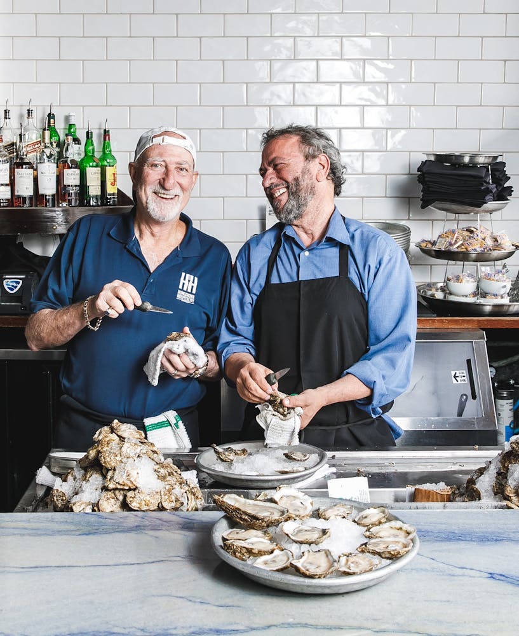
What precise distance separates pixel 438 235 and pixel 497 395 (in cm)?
102

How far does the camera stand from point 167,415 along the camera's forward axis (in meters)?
2.27

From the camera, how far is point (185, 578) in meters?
1.29

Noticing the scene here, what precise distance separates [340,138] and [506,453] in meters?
3.17

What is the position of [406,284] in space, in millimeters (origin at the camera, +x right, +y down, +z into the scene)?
(512, -116, 2658)

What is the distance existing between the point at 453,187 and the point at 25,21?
8.69 ft

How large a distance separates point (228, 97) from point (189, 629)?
3.80 meters

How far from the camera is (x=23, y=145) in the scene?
438 cm

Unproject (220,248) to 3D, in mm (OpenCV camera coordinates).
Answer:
(-146, -261, 2895)

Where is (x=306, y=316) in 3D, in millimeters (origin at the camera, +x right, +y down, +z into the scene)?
(168, -6, 2730)

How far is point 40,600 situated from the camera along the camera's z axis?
1.21 meters

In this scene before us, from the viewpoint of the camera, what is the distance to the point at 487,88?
452cm

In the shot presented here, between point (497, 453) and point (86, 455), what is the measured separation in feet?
3.63

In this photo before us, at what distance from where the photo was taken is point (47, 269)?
2.82 metres

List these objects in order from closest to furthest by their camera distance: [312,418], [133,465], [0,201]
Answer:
[133,465]
[312,418]
[0,201]

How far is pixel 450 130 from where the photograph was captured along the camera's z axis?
456 centimetres

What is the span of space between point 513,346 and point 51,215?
262cm

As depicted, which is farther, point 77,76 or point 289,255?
point 77,76

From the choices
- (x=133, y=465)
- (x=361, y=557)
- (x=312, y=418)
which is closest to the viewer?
(x=361, y=557)

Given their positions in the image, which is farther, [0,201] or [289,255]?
[0,201]

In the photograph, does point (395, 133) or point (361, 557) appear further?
point (395, 133)

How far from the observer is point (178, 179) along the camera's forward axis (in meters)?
2.73

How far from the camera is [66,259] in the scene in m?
2.81
